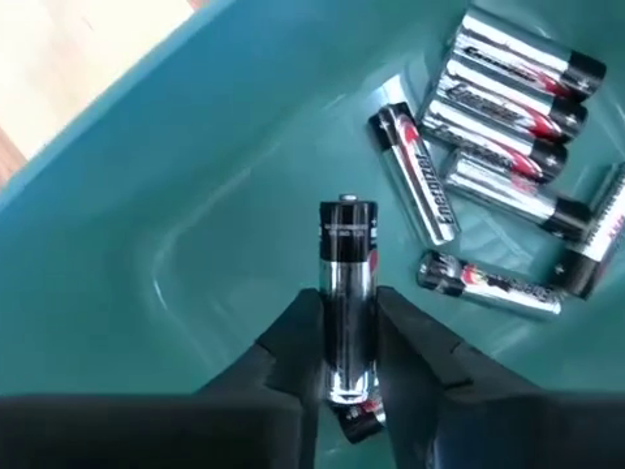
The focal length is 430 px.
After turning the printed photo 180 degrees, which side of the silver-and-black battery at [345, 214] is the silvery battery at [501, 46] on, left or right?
left
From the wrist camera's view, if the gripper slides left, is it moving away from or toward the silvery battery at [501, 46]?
away from
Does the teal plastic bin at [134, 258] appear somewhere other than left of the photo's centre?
no
